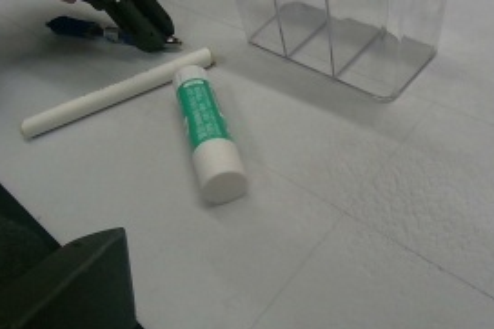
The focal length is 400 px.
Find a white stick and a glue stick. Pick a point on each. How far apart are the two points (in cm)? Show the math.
White stick: pixel (97, 100), depth ~ 27.7 cm
Glue stick: pixel (217, 164), depth ~ 20.7 cm
Gap in the image plane ~ 11.2 cm
Depth gap = 27.7 - 20.7 = 7.0 cm
Total distance = sqrt(gap in the image plane**2 + depth gap**2) = sqrt(11.2**2 + 7.0**2) = 13.2 cm
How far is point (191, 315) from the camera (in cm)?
19.5
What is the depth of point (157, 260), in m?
0.214
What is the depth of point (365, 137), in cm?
23.2
